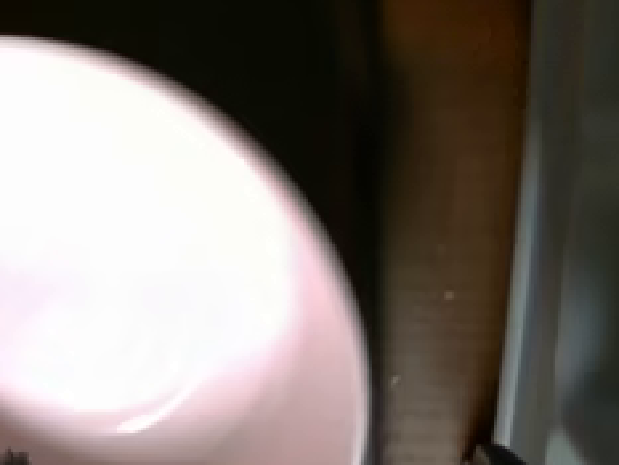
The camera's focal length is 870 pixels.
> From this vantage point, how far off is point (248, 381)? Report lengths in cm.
18.6 centimeters.
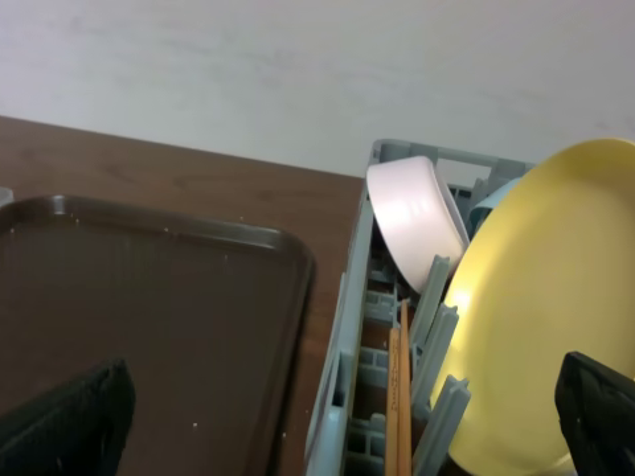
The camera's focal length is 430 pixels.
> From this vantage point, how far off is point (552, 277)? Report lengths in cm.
24.1 centimeters.
